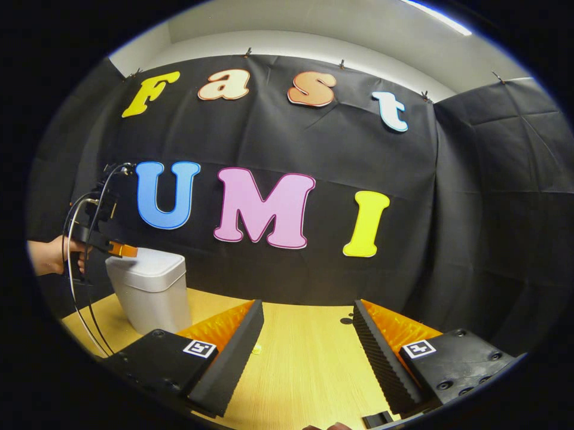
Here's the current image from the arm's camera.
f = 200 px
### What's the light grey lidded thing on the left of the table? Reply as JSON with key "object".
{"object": "trash bin"}

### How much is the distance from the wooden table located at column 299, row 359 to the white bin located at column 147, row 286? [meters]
0.49 meters

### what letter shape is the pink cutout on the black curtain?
a capital M

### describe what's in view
A fisheye view past two black and orange gripper jaws shows a wooden table with a lidded container on it, a hand holding another gripper device at left, and colorful letters on a black curtain behind.

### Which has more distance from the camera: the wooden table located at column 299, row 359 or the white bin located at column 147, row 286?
the wooden table

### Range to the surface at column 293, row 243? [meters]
0.74 meters

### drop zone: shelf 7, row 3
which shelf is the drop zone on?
The drop zone is on shelf 7.

